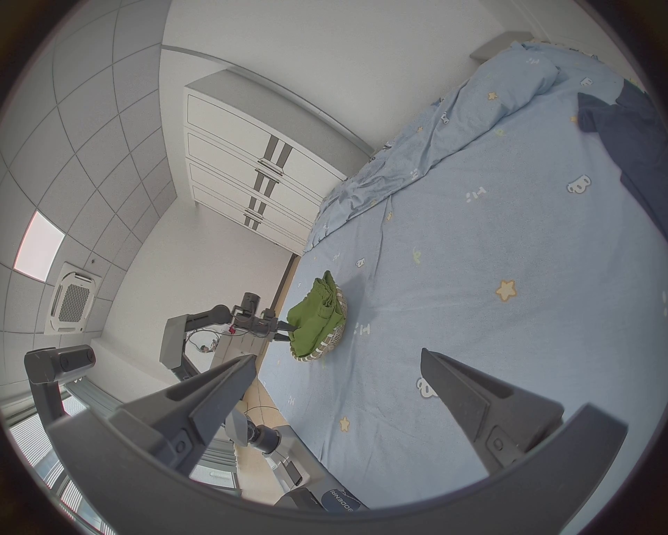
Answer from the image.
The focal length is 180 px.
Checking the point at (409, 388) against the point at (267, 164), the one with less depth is the point at (409, 388).
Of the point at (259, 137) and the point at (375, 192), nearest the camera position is the point at (375, 192).
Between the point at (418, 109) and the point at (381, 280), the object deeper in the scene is the point at (418, 109).
